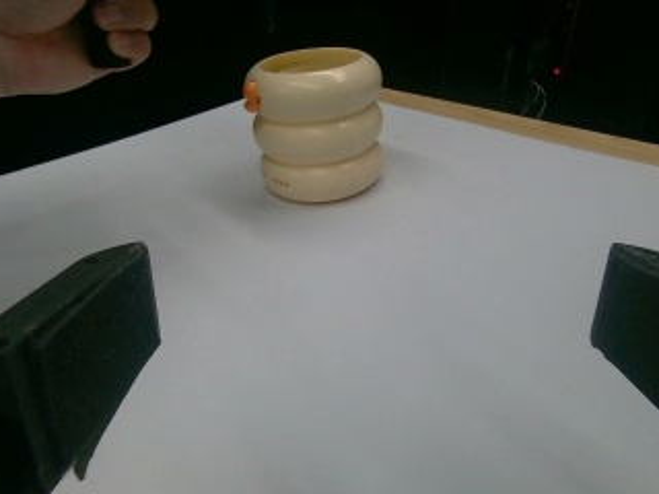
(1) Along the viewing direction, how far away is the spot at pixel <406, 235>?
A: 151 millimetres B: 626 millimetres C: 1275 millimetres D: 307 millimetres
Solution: D
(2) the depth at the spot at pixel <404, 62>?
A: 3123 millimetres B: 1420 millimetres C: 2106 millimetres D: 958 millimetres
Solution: B
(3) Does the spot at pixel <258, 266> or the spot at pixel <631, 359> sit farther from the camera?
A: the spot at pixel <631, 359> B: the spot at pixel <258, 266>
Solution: B
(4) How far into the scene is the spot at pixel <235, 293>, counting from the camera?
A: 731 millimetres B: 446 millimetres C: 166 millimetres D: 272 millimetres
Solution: D
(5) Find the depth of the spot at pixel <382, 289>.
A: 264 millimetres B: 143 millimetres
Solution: A
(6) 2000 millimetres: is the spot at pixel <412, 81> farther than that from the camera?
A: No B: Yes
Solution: A
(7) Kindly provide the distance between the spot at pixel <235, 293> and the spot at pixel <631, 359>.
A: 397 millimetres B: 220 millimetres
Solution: B
